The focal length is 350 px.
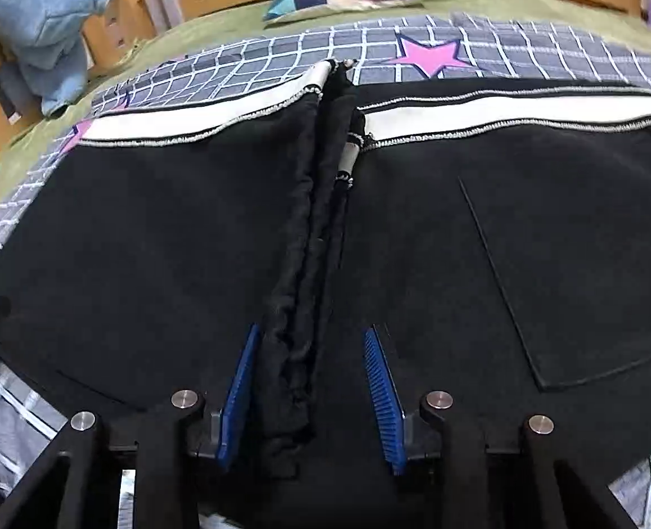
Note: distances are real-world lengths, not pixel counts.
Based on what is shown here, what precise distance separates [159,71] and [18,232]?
14.68 inches

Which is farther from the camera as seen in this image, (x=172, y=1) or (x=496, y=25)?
(x=172, y=1)

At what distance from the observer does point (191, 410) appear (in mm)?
73

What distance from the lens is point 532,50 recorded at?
1.027 feet

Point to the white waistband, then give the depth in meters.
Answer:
[520,113], 0.196 meters

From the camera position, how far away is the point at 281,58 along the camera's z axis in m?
0.40

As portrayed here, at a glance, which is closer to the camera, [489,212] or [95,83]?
[489,212]

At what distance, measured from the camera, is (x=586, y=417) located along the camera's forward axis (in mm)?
90

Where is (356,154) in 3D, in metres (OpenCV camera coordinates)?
(0.020, -0.068, 0.206)

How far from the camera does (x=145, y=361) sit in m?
0.14

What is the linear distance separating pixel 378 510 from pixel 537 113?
0.809 feet

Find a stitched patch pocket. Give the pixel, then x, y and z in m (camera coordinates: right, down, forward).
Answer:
(582, 291), at (0.110, 0.013, 0.119)

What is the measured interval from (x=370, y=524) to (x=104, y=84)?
101.8 cm

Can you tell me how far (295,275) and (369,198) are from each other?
6.6cm

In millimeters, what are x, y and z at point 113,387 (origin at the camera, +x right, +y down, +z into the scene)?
(-94, 57, 128)

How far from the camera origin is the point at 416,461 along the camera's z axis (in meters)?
0.06

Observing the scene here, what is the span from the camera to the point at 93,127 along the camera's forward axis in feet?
0.91

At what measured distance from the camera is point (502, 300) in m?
0.13

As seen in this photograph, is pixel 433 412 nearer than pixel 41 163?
Yes
